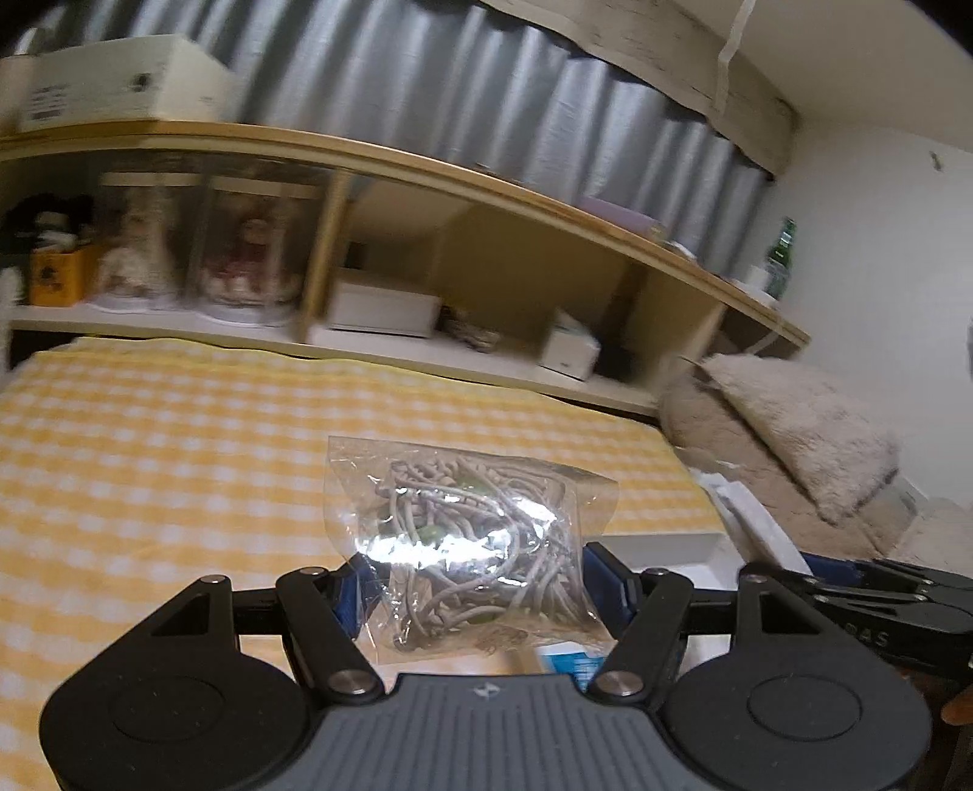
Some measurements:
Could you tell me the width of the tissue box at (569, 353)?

approx. 9.6 cm

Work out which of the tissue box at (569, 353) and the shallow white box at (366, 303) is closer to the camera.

the shallow white box

